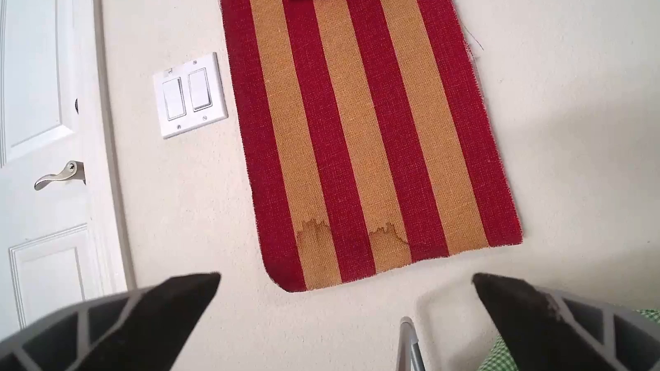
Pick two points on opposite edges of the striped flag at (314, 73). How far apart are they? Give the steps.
Actual span ~ 33.5 cm
Edges: (235, 97), (460, 31)
Span in the image = sqrt((460 - 235)**2 + (97 - 31)**2) = 234 px
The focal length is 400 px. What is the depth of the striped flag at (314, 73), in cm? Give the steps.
Depth = focal length * actual span / span in the image = 400 * 33.5 / 234 = 57.3 cm
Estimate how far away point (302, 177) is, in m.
0.559
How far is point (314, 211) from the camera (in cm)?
55.0
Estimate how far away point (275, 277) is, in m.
0.517
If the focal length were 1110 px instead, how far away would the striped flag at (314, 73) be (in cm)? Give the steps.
Depth = focal length * actual span / span in the image = 1110 * 33.5 / 234 = 158.9 cm
